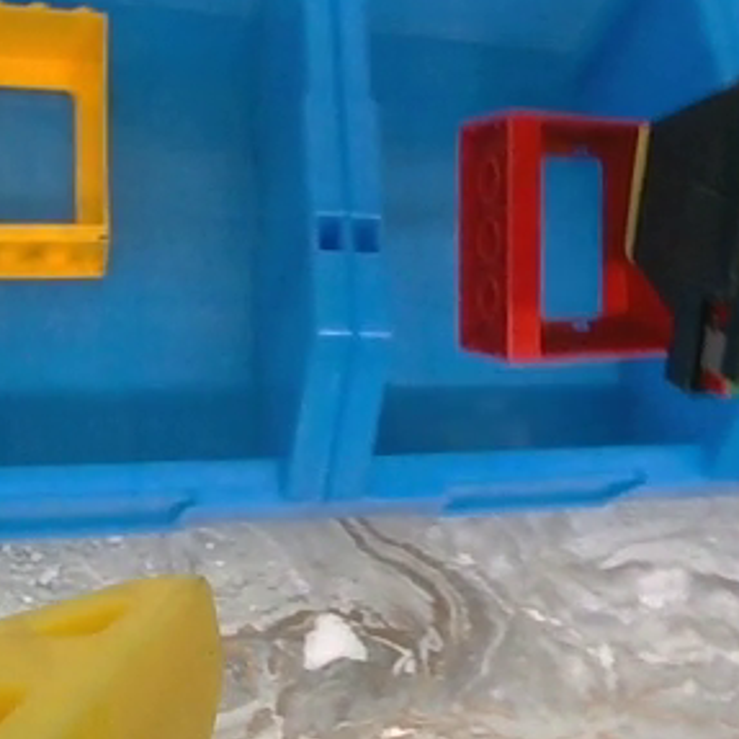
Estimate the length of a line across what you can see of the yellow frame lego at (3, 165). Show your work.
True size: about 10.3 cm
Edges: (3, 3), (3, 279)
Size in the image = 279 - 3 = 276 px
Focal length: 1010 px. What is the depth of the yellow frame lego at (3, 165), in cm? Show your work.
Depth = focal length * true size / size in the image = 1010 * 10.3 / 276 = 37.7 cm
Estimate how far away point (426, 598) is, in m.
0.368
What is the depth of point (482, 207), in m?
0.274
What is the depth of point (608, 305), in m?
0.293
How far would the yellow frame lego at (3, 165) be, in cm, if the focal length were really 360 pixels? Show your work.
Depth = focal length * true size / size in the image = 360 * 10.3 / 276 = 13.4 cm
